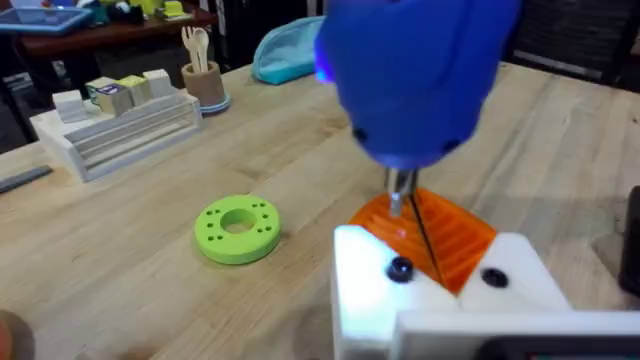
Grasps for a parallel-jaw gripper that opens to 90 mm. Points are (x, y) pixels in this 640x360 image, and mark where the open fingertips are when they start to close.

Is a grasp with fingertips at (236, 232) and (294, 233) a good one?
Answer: Yes

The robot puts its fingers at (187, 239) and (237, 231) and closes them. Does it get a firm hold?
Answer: Yes

